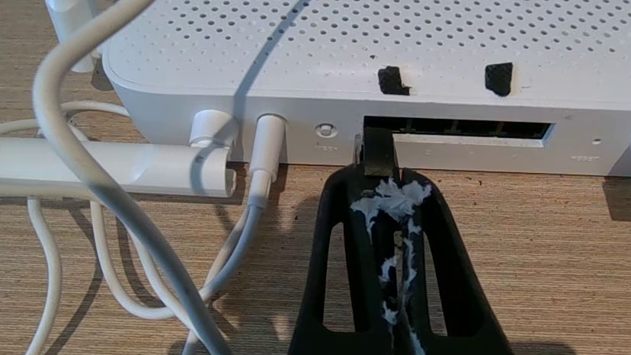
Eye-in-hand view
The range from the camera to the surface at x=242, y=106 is 14.4 centimetres.
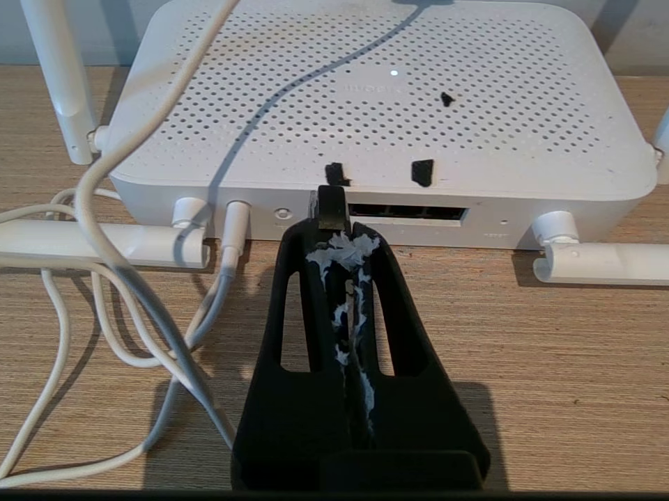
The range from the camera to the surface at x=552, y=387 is 16.0 centimetres.
